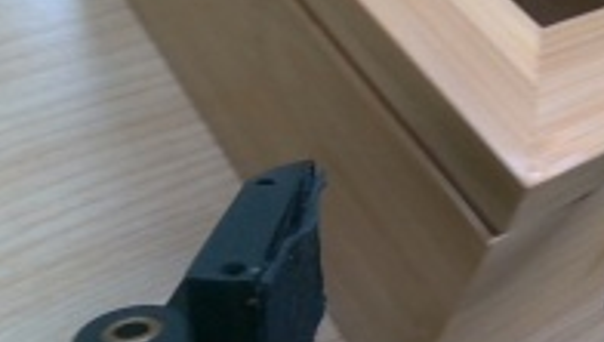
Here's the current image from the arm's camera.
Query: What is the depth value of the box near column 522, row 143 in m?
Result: 0.084 meters
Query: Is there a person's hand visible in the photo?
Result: No, none visible
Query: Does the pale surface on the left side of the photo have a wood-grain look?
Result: Yes, it shows streaks like wood grain.
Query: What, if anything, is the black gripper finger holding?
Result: Nothing visible
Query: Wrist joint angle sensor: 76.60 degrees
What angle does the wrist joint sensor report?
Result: The wrist joint sensor reports 76.60 degrees.
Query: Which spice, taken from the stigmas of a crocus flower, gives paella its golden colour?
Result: Saffron
